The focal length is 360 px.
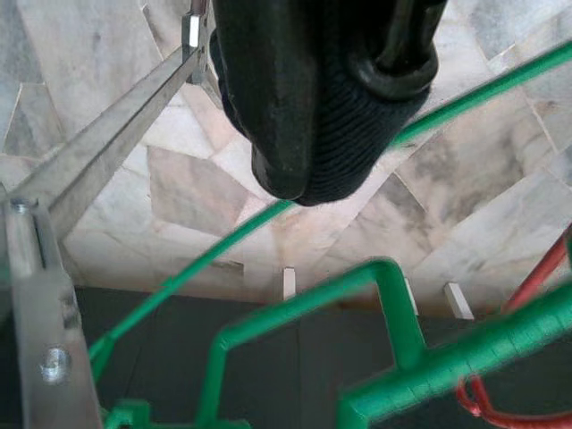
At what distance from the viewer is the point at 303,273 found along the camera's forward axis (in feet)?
3.856

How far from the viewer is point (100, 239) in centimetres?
106.4

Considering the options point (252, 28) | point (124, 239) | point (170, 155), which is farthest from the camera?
point (124, 239)

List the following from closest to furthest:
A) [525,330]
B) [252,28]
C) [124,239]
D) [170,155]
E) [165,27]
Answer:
1. [252,28]
2. [525,330]
3. [165,27]
4. [170,155]
5. [124,239]

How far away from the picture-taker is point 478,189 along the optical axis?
972 mm

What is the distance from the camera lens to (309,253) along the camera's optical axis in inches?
44.06

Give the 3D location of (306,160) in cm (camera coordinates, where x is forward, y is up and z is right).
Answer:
(7.3, 1.2, 0.4)

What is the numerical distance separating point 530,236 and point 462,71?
24.10 inches

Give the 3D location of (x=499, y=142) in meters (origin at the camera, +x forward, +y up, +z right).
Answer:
(0.884, 0.192, 0.523)

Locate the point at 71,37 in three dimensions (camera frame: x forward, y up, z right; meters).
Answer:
(0.726, 0.367, -0.432)

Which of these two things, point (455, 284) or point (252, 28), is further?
point (455, 284)

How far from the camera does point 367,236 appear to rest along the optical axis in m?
1.076

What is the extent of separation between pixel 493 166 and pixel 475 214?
157 mm

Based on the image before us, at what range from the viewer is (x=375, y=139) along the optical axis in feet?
0.231

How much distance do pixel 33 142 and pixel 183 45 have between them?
0.663 meters

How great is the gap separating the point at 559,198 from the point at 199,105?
99.1 centimetres

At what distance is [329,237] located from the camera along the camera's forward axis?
3.527ft

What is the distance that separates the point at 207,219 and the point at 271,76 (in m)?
0.974

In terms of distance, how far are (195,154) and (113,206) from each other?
0.966 feet

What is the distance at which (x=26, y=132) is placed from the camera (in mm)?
853

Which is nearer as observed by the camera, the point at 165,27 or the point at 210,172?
the point at 165,27

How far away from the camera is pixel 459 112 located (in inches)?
6.00

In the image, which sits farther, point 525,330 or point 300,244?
point 300,244
